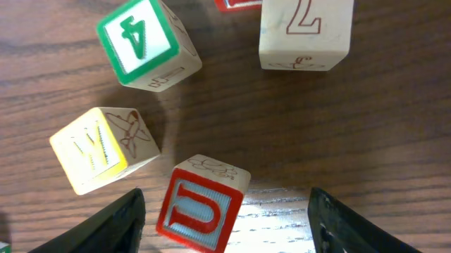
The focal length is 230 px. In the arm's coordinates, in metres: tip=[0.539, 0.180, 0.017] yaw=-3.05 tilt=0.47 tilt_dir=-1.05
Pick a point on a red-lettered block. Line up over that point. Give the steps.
Red-lettered block: pixel (208, 183)
Spot straight below the gripper: (222, 209)
Offset right in the image ≈ -0.005 m
Offset up in the image ≈ 0.012 m
Image right, in the arm's axes = (cos(yaw), sin(yaw)) = (cos(-3.05), sin(-3.05)) = (-0.996, -0.091)
Image up, in the arm's axes = (-sin(yaw), cos(yaw)) = (0.091, -0.996)
Move = offset right × image right + offset up × image up = -0.005 × (-0.996, -0.091) + 0.012 × (0.091, -0.996) = (0.006, -0.011) m
Goal = tip + move = (0.539, 0.180) + (0.006, -0.011) = (0.545, 0.169) m
Distance to move = √(0.006² + (-0.011)²) = 0.013 m
Lined up before the move (within 0.02 m)? 0.013 < 0.02, so yes
